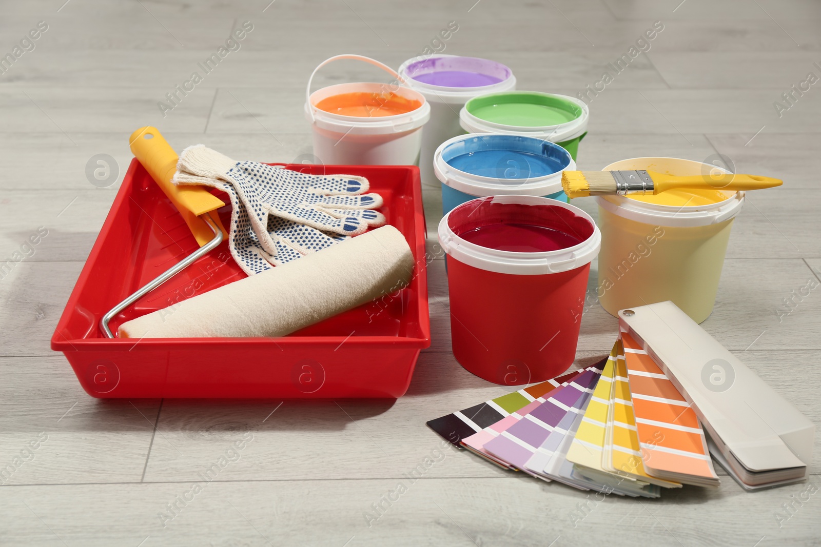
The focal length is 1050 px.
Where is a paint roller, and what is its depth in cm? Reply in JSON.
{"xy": [276, 285], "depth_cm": 84.7}
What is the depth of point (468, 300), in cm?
84.8
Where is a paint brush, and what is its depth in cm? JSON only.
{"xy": [653, 182], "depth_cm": 88.9}
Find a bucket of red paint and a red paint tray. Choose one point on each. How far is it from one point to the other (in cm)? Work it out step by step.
Bucket of red paint: pixel (517, 284), depth ≈ 81.5 cm
Red paint tray: pixel (238, 362), depth ≈ 79.8 cm
Difference across the image ≈ 22.2 cm
Depth difference = 81.5 - 79.8 = 1.7 cm
Distance = sqrt(difference across the image^2 + depth difference^2) = sqrt(22.2^2 + 1.7^2) = 22.3 cm
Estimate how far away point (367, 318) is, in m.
0.889
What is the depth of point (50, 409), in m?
0.839
